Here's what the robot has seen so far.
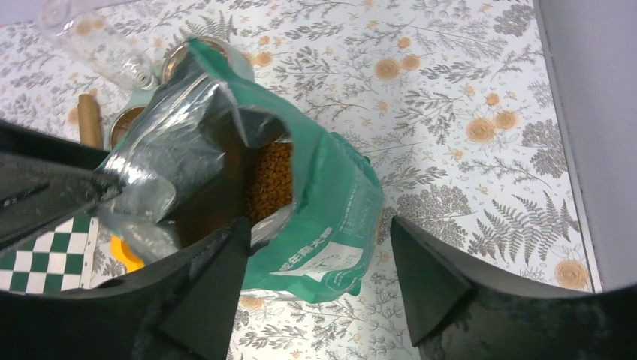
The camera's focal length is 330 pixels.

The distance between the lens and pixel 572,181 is 18.4 inches.
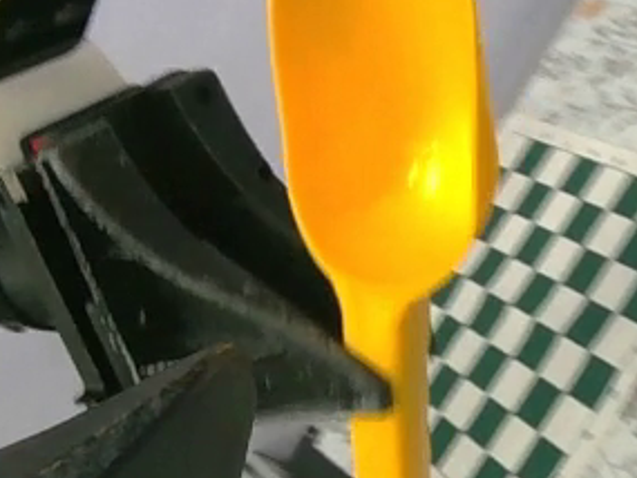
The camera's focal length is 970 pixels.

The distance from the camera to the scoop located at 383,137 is 10.6 inches.
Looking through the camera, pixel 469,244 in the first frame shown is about 18.7 inches away.
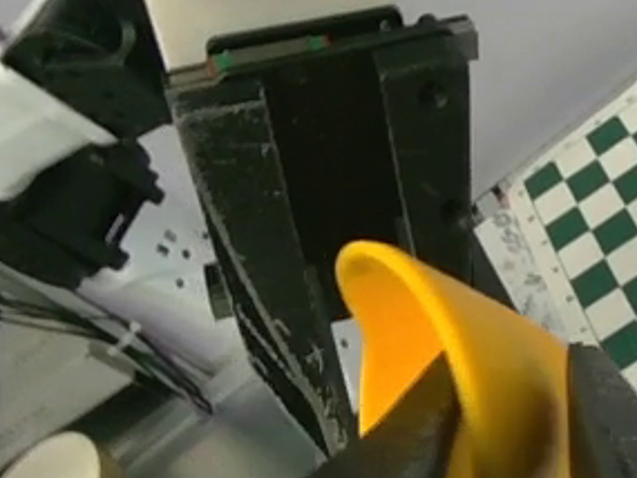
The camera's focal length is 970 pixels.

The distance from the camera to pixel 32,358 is 50.9 inches.
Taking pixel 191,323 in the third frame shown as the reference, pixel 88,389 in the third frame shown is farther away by 6.8 inches.
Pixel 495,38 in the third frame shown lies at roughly 35.9 inches from the camera.
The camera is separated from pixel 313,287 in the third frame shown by 9.9 inches.
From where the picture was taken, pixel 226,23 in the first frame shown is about 24.5 inches away.
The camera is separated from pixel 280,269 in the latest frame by 9.8 inches.
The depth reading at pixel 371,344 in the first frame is 18.6 inches.
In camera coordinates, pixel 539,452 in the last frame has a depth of 4.9 inches.
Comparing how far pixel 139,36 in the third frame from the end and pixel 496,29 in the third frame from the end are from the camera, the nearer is pixel 496,29 in the third frame from the end.
